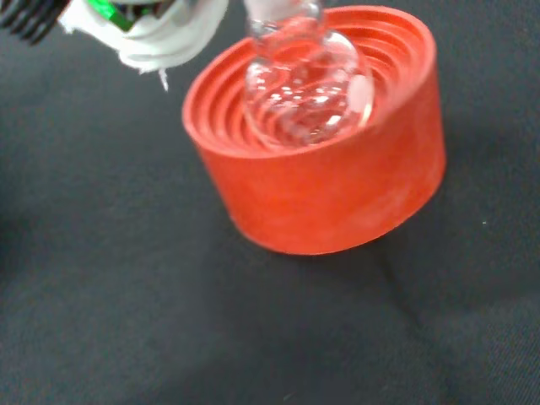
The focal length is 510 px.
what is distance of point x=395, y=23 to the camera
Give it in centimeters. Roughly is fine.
20 centimeters

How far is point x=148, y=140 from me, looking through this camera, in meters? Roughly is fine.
0.28 meters

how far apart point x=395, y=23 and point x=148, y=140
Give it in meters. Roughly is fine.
0.15 meters

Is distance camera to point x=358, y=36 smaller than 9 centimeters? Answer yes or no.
no

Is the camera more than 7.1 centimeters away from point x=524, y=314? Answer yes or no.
yes

